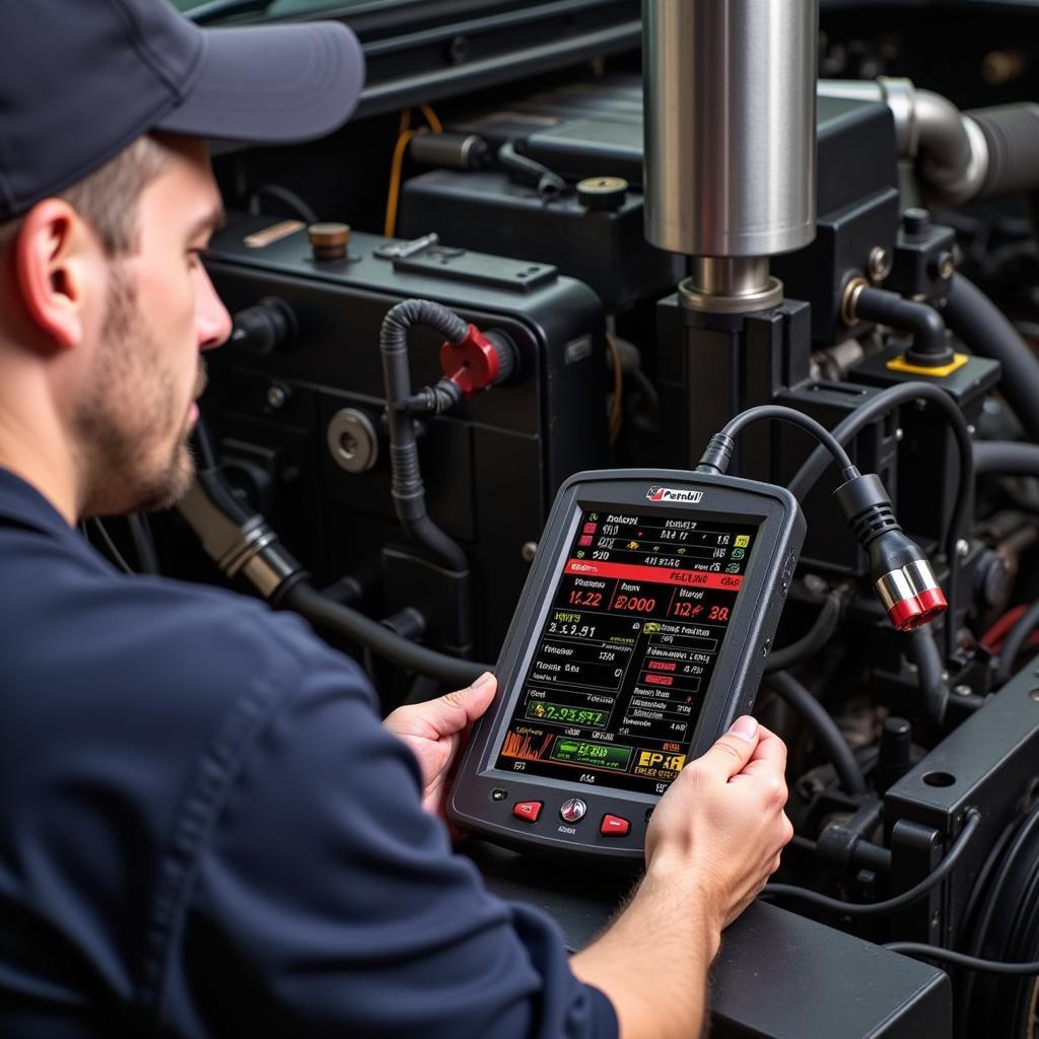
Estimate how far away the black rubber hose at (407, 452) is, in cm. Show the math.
Opposite edges: (426, 300), (424, 547)
True size ≈ 22.7 cm
Apparent size = √((426 − 424)² + (547 − 300)²) = 247 px
Focal length ≈ 1620 px
Depth = focal length × true size / apparent size = 1620 × 22.7 / 247 = 148.9 cm
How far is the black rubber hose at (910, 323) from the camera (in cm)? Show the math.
Opposite edges: (862, 287), (950, 360)
True size ≈ 10.9 cm
Apparent size = √((950 − 862)² + (360 − 287)²) = 114 px
Depth = focal length × true size / apparent size = 1620 × 10.9 / 114 = 154.9 cm
